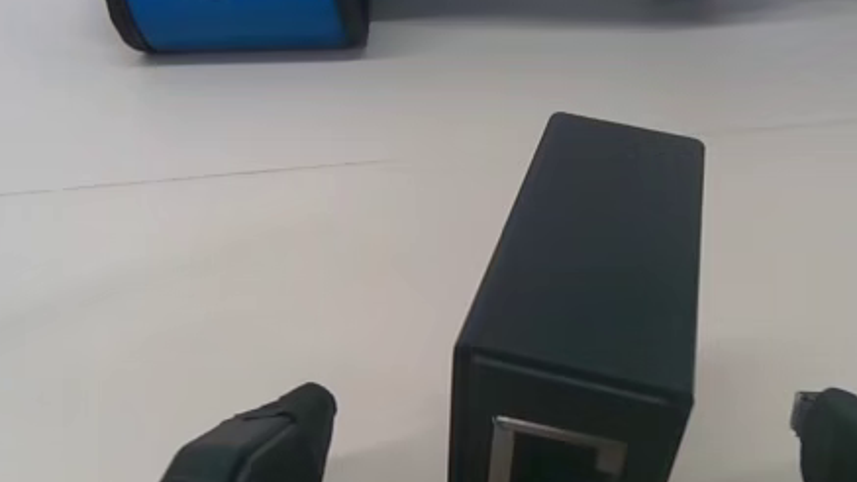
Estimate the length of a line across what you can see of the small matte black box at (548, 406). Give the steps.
Physical size ≈ 2.1 cm
Edges: (451, 384), (680, 438)
Size in the image = √((680 − 451)² + (438 − 384)²) = 235 px
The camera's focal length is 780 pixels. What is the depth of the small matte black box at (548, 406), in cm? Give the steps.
Depth = focal length × physical size ÷ size in the image = 780 × 2.1 ÷ 235 = 7.0 cm
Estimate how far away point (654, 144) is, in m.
0.11
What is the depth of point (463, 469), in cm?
7.4
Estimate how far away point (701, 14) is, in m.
0.28
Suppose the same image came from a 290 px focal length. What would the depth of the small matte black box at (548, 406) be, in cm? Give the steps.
Depth = focal length × physical size ÷ size in the image = 290 × 2.1 ÷ 235 = 2.6 cm
